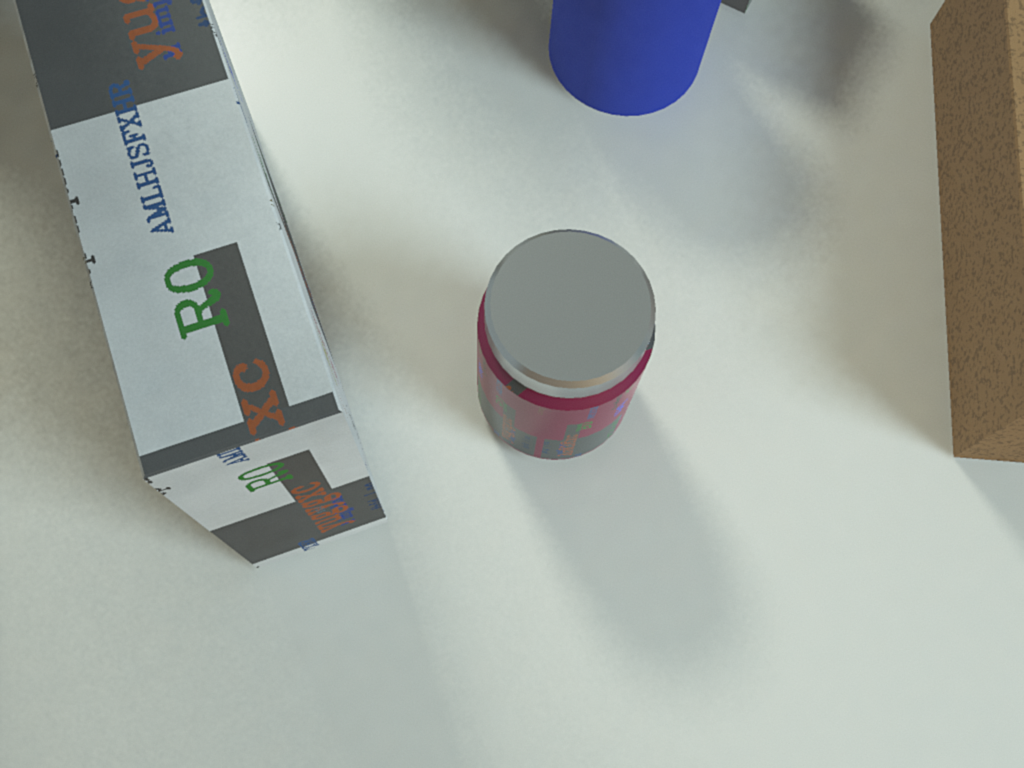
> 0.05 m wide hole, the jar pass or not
no
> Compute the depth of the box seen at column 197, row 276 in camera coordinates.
roughly 0.31 m
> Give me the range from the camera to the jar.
roughly 0.38 m
